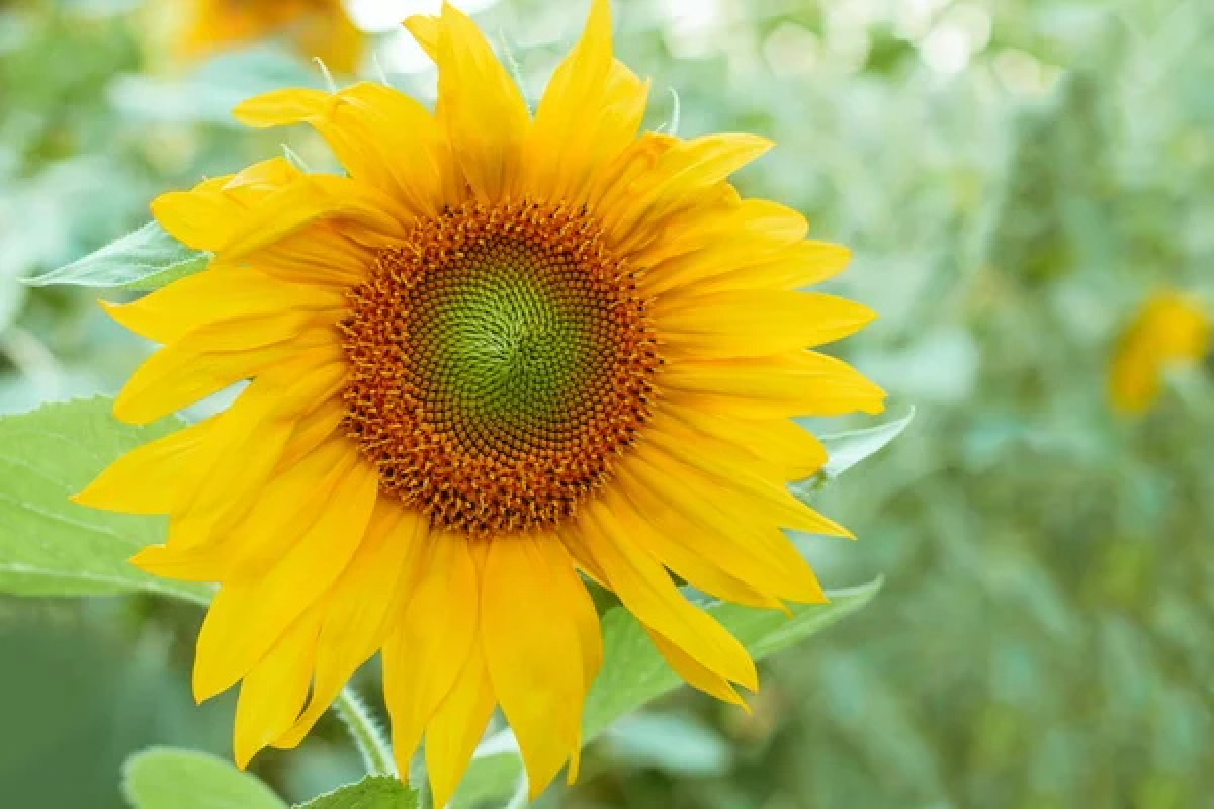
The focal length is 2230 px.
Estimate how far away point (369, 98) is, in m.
0.489
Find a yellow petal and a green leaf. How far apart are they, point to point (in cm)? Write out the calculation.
Yellow petal: pixel (535, 648), depth ≈ 50.9 cm
Green leaf: pixel (130, 263), depth ≈ 49.0 cm
Difference across the image ≈ 12.4 cm
Depth difference = 50.9 − 49.0 = 1.9 cm
Distance = √(difference across the image² + depth difference²) = √(12.4² + 1.9²) = 12.5 cm
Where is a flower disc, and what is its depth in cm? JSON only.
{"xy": [496, 365], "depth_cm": 54.8}
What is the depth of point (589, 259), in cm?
54.6
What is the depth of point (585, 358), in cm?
55.5
